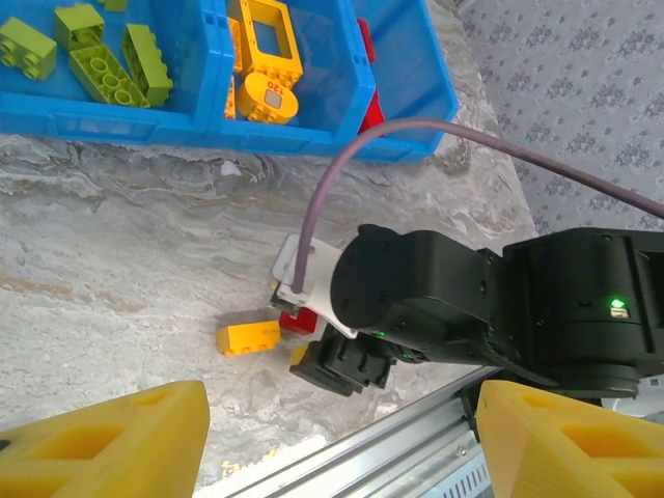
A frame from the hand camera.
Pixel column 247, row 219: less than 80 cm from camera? Yes
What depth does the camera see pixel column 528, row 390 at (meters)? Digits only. 0.082
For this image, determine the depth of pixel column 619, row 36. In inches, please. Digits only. 26.9
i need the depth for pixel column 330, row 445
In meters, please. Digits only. 0.397
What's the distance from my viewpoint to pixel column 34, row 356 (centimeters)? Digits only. 28.5
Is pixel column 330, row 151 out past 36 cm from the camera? Yes
